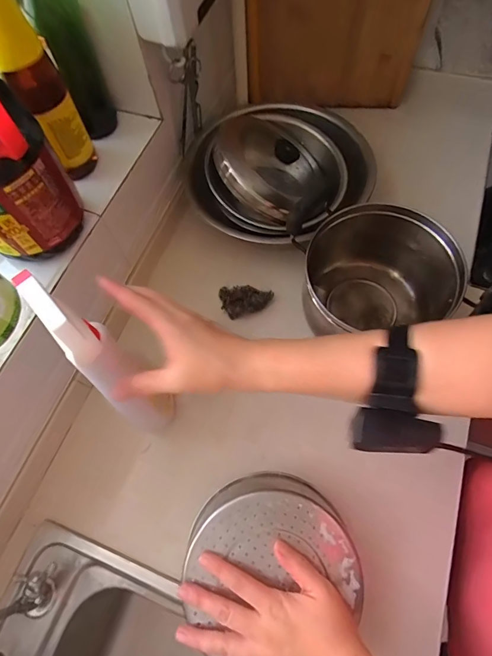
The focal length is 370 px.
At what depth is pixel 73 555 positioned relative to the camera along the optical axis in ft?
1.582

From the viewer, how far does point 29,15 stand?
1.381 feet

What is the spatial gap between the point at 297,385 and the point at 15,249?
1.174ft

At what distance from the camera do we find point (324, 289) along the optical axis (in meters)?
0.632

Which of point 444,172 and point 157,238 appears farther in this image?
point 444,172

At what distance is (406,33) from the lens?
0.733m

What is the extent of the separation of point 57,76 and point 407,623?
769 millimetres

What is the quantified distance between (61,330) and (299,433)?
37.5 cm

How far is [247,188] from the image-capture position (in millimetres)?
532

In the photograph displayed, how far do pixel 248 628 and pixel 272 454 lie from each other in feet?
0.703

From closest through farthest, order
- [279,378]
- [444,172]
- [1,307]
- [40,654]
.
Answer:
[279,378] < [1,307] < [40,654] < [444,172]

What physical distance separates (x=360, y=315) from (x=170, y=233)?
334mm

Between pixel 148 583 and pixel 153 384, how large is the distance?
0.302 m

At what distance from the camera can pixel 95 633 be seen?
593mm

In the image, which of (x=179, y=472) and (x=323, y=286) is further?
(x=323, y=286)

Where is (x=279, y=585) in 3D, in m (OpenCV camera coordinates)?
(0.034, 0.262, 0.379)

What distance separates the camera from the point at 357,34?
0.756m

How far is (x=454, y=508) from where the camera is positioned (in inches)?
19.43

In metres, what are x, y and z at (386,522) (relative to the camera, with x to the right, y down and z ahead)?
(0.190, 0.263, 0.502)

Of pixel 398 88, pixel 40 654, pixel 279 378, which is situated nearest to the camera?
pixel 279 378

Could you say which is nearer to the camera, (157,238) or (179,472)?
(179,472)

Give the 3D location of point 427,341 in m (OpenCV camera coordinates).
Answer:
(0.148, 0.011, 0.304)

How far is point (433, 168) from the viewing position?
929 mm
